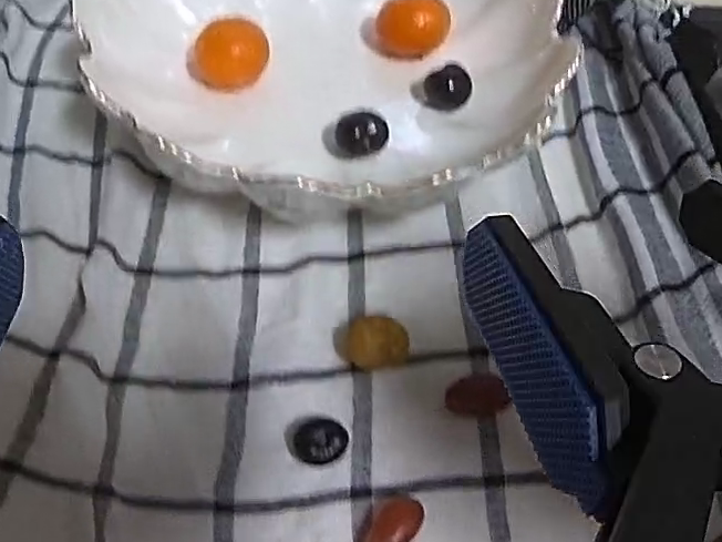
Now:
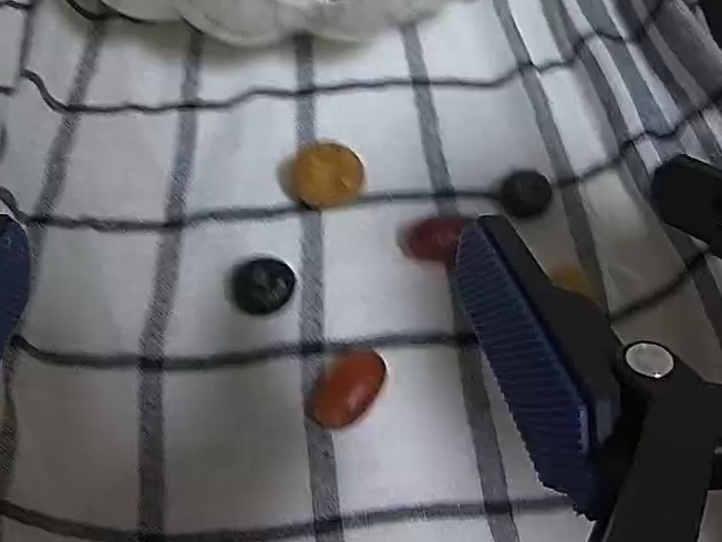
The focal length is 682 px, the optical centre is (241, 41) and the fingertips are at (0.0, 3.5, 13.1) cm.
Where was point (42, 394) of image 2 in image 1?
[129, 534]
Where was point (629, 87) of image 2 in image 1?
[648, 243]
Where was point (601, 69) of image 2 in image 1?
[624, 227]
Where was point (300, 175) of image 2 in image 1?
[353, 343]
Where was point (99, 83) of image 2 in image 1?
[166, 246]
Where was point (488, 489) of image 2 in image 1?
out of view
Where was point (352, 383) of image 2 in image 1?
[396, 524]
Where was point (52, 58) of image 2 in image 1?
[122, 221]
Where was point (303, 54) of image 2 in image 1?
[354, 221]
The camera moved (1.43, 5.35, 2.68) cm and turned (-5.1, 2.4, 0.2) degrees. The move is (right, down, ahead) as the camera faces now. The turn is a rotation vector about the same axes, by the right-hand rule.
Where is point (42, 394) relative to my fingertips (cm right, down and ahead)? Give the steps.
Same point in image 1: (129, 534)
Lens distortion: significant, but it mostly cancels in the depth
Without the rotation = (129, 534) rotated by (5.1, -2.4, -0.2) degrees = (108, 451)
Disparity in x = 108 - 42 = 66 px
Pixels from centre = 108 - 241 = -133 px
Depth = (focal length * move right - pixels from centre * move ahead) / disparity = (682 * 1.43 - (-133) * 2.68) / 66 = (975.26 - (-356.44)) / 66 = 1331.7 / 66 = 20.2 cm
Right of the camera: about -6.8 cm
Down from the camera: about 11.9 cm
From the fingertips = (right, down, depth) - fingertips = (-6.8, 11.9, 20.2) - (0.0, 3.5, 13.1) = (-6.8, 8.4, 7.1) cm
Is that point where the fingertips would close? no
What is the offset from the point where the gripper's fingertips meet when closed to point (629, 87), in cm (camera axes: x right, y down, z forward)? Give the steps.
Same point in image 1: (648, 243)
Lens distortion: too large to triangulate
Depth by eye: about 27.9 cm
Right of the camera: about 18.0 cm
Down from the camera: about 2.1 cm
From the fingertips = (right, down, depth) - fingertips = (18.0, 2.1, 27.9) - (0.0, 3.5, 13.1) = (18.0, -1.4, 14.8) cm
Is that point where the fingertips would close? no
